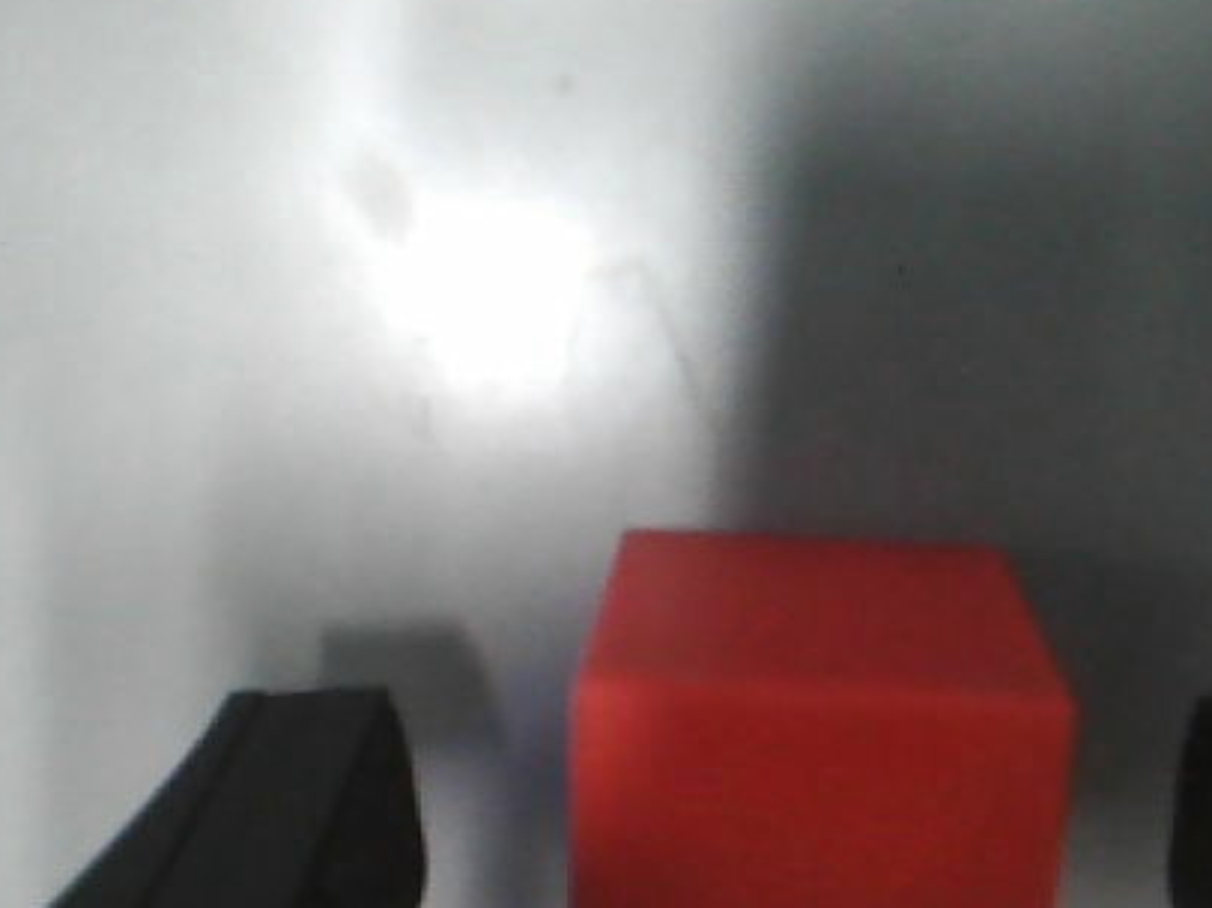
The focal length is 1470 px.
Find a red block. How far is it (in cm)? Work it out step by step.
Location: (819, 727)
Endpoints: (571, 824), (1057, 846)
Apparent size = sqrt((1057 - 571)**2 + (846 - 824)**2) = 486 px
Actual size ~ 3.7 cm
Distance from the camera = focal length * actual size / apparent size = 1470 * 3.7 / 486 = 11.2 cm
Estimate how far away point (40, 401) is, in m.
0.15
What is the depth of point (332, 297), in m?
0.14
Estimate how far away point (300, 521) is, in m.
0.15
